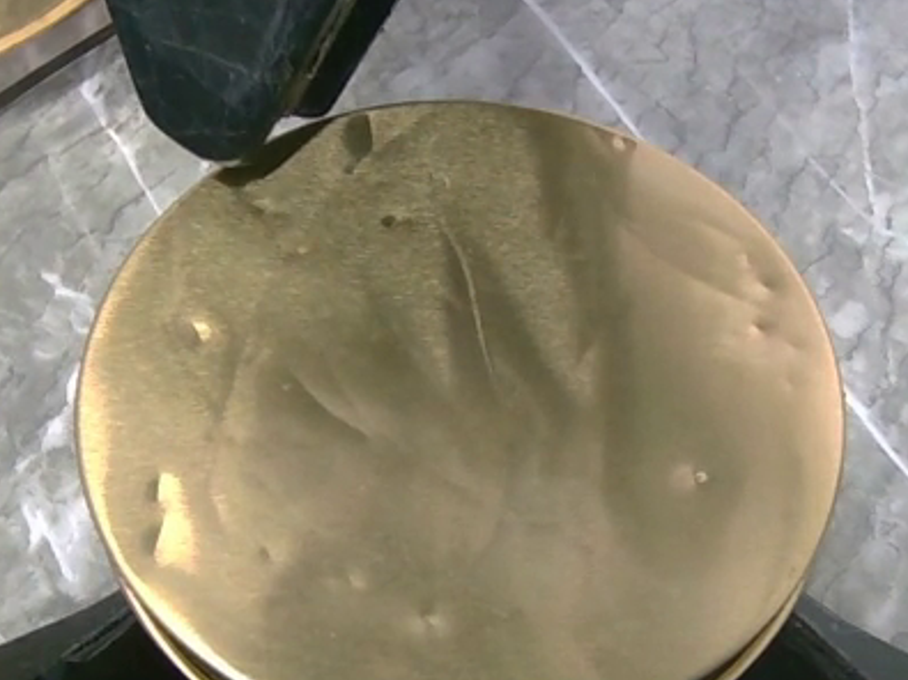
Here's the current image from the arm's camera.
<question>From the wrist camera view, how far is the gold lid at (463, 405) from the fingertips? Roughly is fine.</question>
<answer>6 cm.</answer>
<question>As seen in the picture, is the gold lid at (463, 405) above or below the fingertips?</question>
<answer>Above.</answer>
